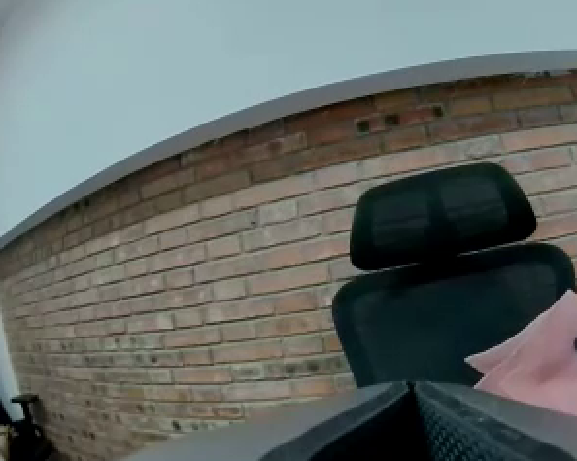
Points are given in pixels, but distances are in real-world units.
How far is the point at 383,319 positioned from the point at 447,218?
25.7cm

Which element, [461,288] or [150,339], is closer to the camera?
[461,288]

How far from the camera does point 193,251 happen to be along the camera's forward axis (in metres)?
0.941

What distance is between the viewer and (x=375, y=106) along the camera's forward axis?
0.759m

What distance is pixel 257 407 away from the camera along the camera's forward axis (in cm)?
80.3

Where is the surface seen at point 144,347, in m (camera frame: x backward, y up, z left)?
(-1.000, -0.378, 0.507)

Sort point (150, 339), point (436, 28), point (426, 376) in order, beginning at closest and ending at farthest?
point (426, 376)
point (436, 28)
point (150, 339)

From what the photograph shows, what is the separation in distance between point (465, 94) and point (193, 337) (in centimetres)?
106.1

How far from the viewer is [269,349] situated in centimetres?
80.3

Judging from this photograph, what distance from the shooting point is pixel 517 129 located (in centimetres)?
58.6

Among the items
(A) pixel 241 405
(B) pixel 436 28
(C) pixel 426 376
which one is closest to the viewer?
(C) pixel 426 376

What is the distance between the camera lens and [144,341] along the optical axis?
1.002 meters

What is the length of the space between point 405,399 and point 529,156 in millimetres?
782

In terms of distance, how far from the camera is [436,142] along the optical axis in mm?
677

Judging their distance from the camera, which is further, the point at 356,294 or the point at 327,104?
the point at 327,104

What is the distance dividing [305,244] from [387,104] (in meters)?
0.445

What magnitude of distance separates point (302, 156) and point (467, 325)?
61.1 centimetres

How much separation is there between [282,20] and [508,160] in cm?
74.4

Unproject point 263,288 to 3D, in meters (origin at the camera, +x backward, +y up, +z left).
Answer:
(-0.827, -0.157, 0.072)

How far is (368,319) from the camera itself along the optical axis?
60.4 cm

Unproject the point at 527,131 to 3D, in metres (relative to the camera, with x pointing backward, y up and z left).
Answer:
(-0.574, 0.282, -0.600)

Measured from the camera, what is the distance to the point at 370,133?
756 millimetres

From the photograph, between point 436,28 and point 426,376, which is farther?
point 436,28
